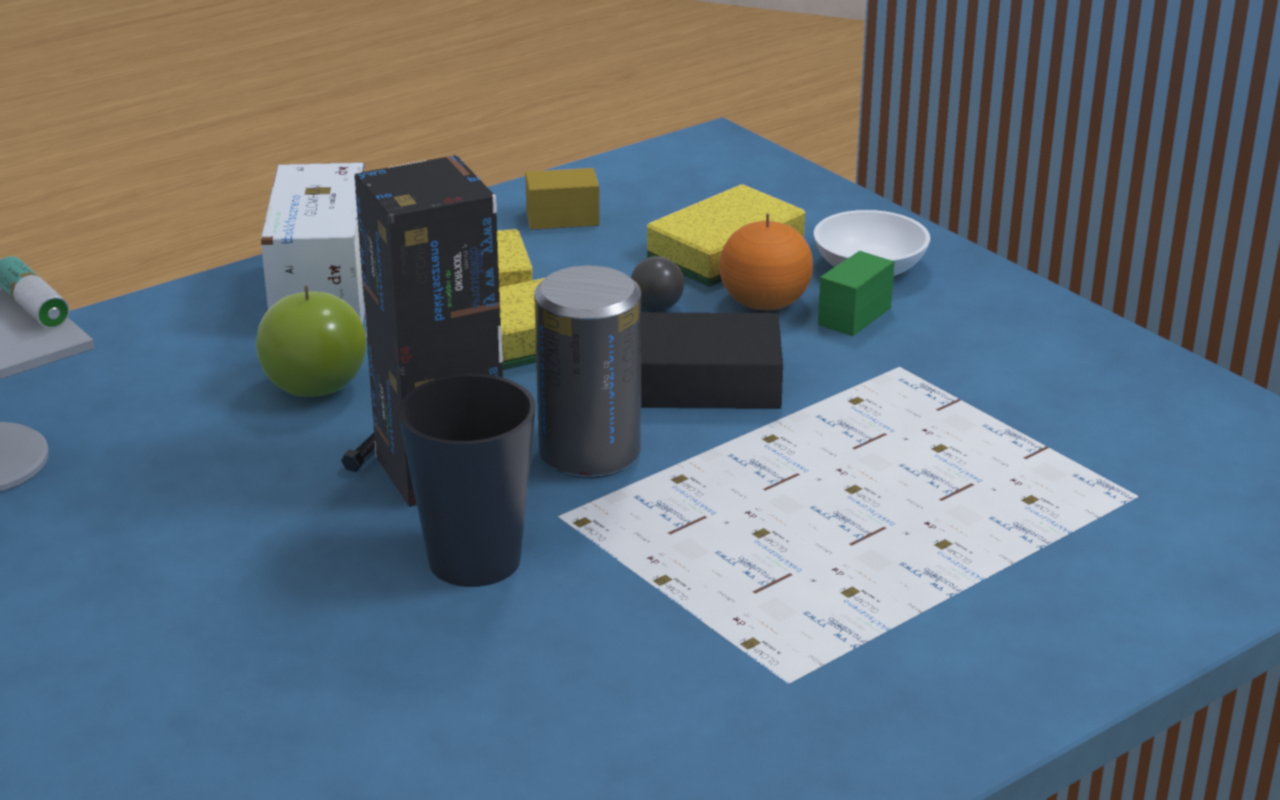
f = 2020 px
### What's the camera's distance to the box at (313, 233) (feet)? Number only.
4.6

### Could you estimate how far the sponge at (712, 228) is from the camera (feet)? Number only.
5.0

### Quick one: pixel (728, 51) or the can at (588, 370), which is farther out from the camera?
pixel (728, 51)

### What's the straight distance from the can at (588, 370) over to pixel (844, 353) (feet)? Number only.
0.8

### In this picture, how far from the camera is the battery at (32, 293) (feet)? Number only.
4.1

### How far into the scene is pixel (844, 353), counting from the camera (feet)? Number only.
4.7

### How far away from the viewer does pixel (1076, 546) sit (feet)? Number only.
4.0

